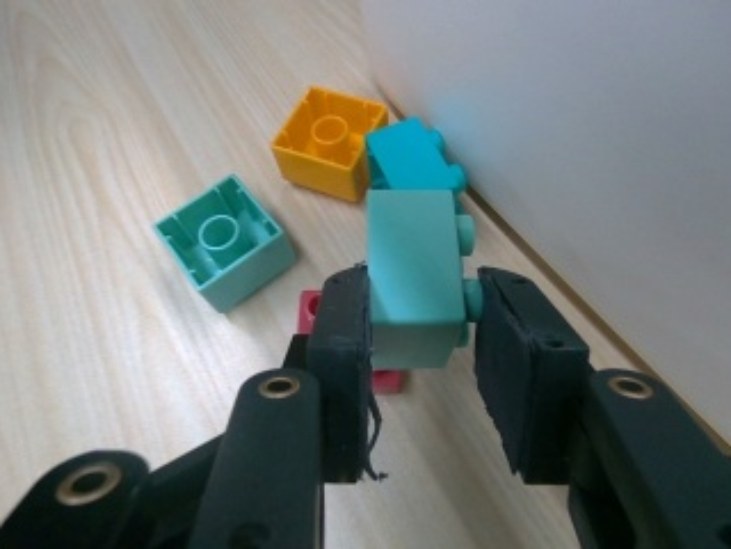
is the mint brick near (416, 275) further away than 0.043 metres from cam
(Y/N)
Y

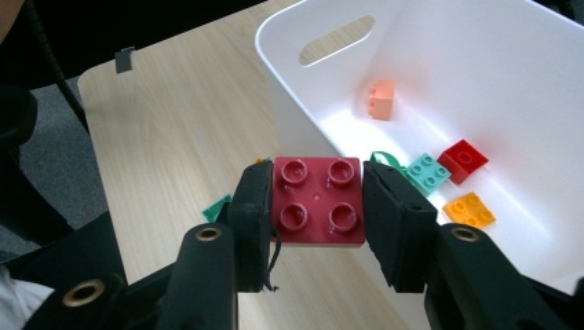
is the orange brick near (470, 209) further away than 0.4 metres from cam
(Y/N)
N

